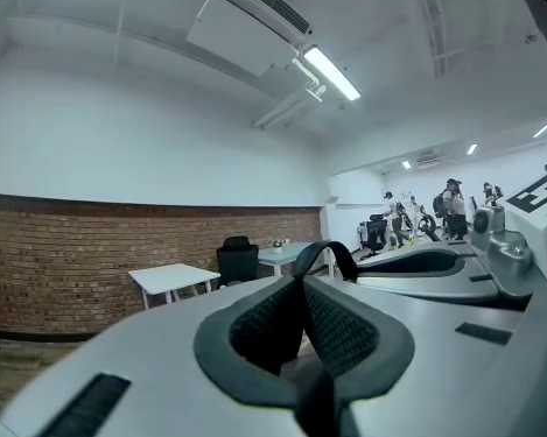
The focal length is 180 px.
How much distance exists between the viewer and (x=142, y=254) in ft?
5.729

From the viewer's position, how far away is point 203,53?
1.496m

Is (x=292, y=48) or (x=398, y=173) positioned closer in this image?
(x=292, y=48)

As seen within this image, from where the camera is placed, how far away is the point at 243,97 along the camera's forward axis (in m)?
2.345

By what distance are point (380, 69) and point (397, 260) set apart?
3334mm

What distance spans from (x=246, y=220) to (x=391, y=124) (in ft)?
10.230

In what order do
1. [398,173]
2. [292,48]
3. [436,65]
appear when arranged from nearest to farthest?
1. [292,48]
2. [436,65]
3. [398,173]

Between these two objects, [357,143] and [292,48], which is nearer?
[292,48]

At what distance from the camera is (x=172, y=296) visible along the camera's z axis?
138.1 cm

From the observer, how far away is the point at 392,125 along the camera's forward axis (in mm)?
2520

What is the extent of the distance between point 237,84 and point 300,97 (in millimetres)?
955

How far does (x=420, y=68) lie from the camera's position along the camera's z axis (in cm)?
163.0

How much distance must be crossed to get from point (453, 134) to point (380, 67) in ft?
5.509

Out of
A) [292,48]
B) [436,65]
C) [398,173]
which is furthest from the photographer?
[398,173]

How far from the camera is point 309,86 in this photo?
171.4cm

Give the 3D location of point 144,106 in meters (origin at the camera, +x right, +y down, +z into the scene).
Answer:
(-1.561, -1.222, 1.588)

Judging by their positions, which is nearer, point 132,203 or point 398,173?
point 132,203

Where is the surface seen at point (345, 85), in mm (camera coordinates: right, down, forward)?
(916, -1718, 1767)

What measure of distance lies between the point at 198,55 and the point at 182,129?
935mm

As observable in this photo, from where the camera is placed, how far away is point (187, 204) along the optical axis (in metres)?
1.976

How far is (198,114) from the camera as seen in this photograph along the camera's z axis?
204.7 cm

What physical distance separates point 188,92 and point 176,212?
1598 millimetres

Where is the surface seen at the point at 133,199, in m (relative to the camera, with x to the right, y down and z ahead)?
(-1.444, -0.142, 1.600)
